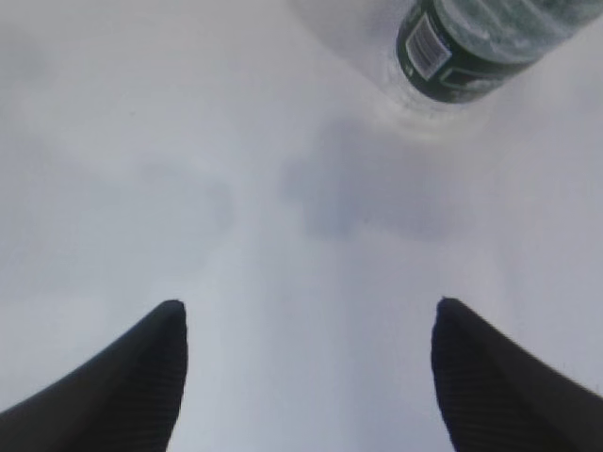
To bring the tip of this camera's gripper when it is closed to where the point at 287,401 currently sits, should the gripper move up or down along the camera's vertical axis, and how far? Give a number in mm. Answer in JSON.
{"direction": "down", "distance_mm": 73}

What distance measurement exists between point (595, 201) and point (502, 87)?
8.5 cm

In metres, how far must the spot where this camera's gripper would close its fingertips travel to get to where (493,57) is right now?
0.132

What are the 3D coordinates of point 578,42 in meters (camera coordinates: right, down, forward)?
(0.163, -0.099, 0.275)

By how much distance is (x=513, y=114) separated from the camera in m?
0.270

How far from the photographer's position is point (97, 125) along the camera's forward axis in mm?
257

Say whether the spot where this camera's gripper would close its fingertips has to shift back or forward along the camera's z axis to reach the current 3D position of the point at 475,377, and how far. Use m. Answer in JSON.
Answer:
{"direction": "back", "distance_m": 0.026}

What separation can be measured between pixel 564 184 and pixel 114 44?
0.266 metres

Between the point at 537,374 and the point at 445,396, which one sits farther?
the point at 445,396

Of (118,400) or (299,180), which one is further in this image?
(299,180)

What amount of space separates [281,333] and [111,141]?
14.2 centimetres

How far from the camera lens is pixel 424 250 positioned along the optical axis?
26.3 centimetres

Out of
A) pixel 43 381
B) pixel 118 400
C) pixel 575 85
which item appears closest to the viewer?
pixel 118 400

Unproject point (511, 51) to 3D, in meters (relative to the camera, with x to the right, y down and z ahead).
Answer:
(0.080, -0.061, 0.178)

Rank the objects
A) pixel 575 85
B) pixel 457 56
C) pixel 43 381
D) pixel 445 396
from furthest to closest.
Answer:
pixel 575 85
pixel 43 381
pixel 457 56
pixel 445 396

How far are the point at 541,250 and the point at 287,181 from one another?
15.0 centimetres

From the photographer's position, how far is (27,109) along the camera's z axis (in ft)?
0.838

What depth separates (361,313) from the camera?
0.260 metres

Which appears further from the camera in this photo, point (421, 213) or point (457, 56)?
point (421, 213)

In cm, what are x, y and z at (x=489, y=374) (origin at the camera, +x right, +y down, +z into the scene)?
(3.6, 3.1, 8.9)

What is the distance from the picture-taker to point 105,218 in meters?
0.255

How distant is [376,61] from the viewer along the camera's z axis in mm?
267

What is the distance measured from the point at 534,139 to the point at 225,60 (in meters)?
0.183

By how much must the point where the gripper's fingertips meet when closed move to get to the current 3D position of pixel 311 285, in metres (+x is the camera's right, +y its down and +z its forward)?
(0.003, 0.010, 0.139)

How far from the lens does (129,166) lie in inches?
10.13

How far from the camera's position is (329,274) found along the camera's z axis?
260 mm

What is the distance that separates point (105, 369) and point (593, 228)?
0.274 meters
